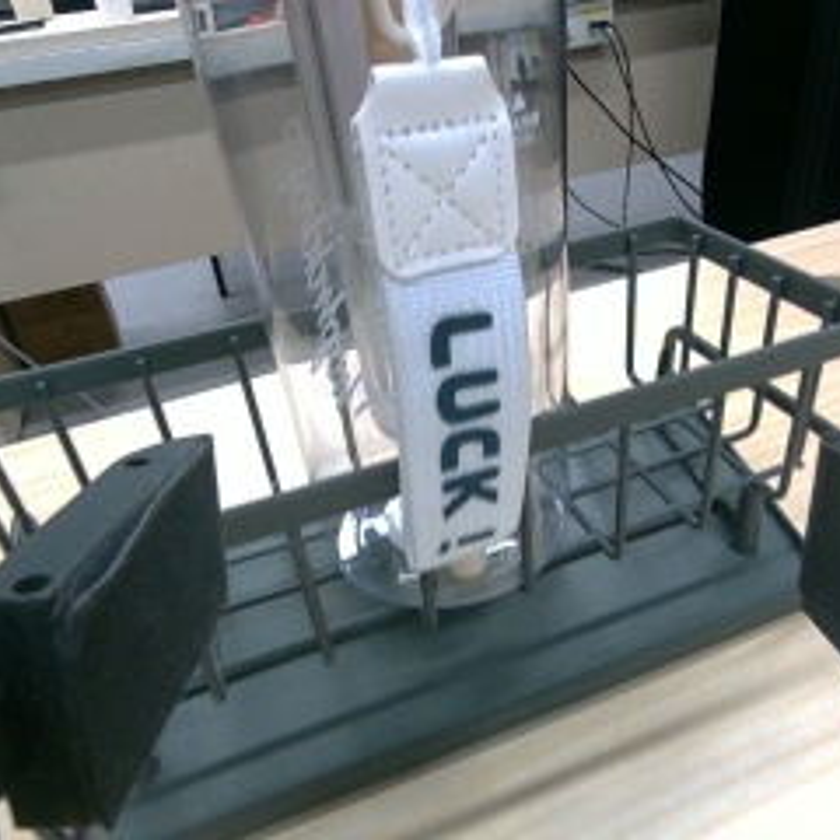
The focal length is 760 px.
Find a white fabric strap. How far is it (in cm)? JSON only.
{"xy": [432, 127], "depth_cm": 11.7}
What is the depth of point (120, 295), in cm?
227.9
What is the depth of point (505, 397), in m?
0.139
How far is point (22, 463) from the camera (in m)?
0.365
